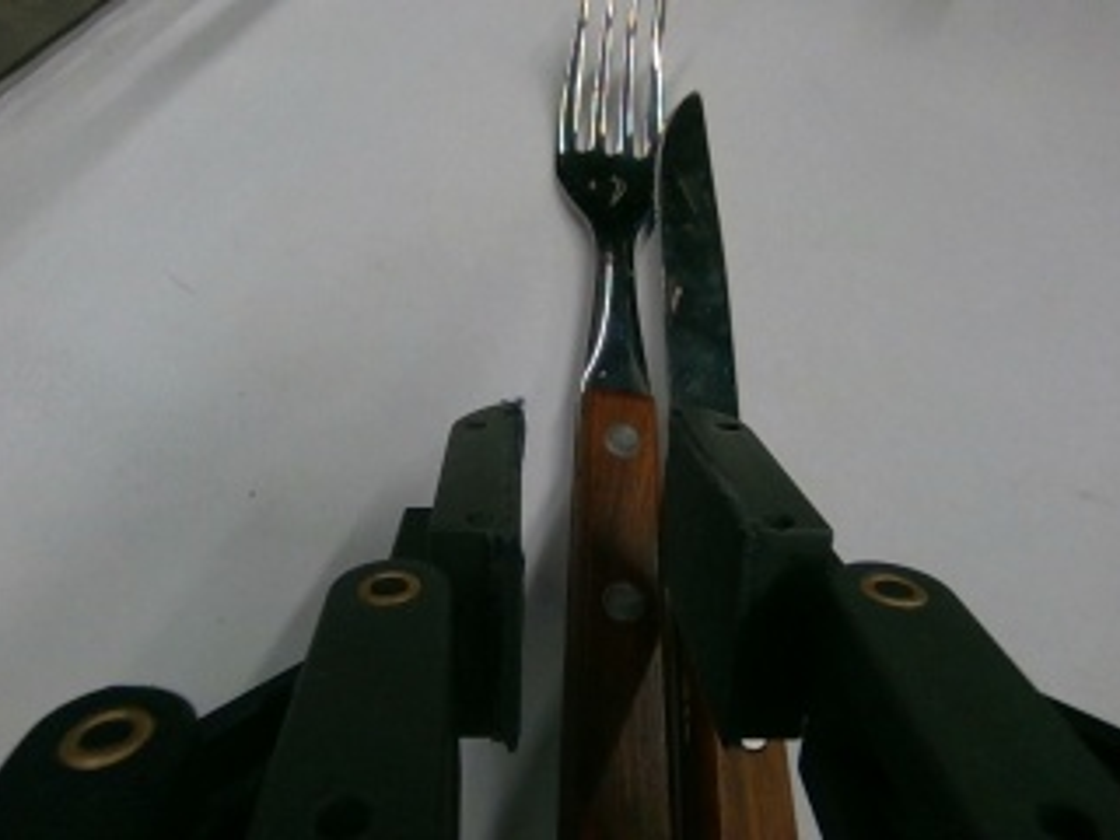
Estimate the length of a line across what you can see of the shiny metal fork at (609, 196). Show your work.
Real size ≈ 1.8 cm
Edges: (568, 196), (652, 196)
Size in the image = 652 − 568 = 84 px
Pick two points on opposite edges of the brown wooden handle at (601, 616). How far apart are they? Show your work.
Real size ≈ 1.1 cm
Edges: (568, 616), (659, 616)
Size in the image = 659 − 568 = 91 px
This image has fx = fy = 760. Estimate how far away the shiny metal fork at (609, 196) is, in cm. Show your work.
Distance from the camera = focal length × real size ÷ size in the image = 760 × 1.8 ÷ 84 = 16.3 cm
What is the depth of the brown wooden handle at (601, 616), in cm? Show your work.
Distance from the camera = focal length × real size ÷ size in the image = 760 × 1.1 ÷ 91 = 9.2 cm
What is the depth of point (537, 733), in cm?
11.2
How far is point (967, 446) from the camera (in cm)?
14.4
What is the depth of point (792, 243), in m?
0.165
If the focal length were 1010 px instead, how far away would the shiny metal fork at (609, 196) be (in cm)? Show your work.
Distance from the camera = focal length × real size ÷ size in the image = 1010 × 1.8 ÷ 84 = 21.6 cm
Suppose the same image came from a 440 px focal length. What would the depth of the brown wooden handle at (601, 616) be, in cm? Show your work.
Distance from the camera = focal length × real size ÷ size in the image = 440 × 1.1 ÷ 91 = 5.3 cm
